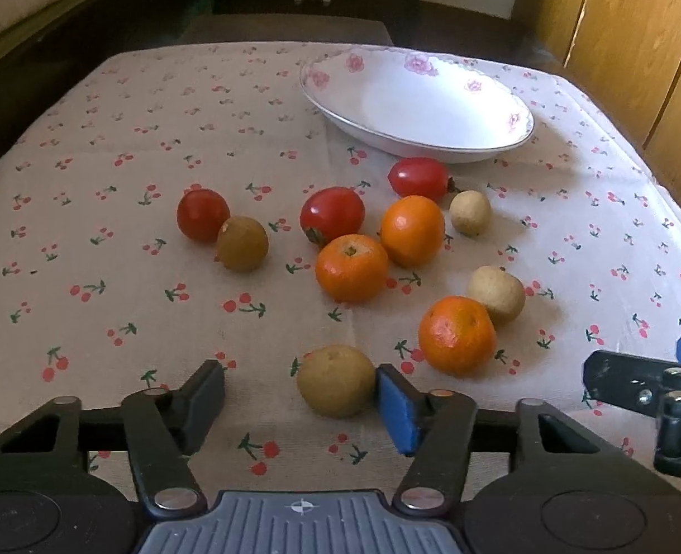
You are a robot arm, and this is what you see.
[request] How much distance separates the camera from the point at <168, 199>? No need to be exact.
[reply] 23 cm
[request] Is the distance from the camera to the point at <537, 318> smaller than the distance from the camera to the point at <298, 353>? (Y/N)
[reply] N
[request] Tell me the distance from the camera to the point at <537, 283>. No need to be exact.
[reply] 22 cm
[request] Need the closer of the point at <419, 156> and the point at <314, 213> to the camera.
[reply] the point at <314, 213>
[request] The point at <599, 273> closer than 10 cm to the lens? (Y/N)
[reply] N
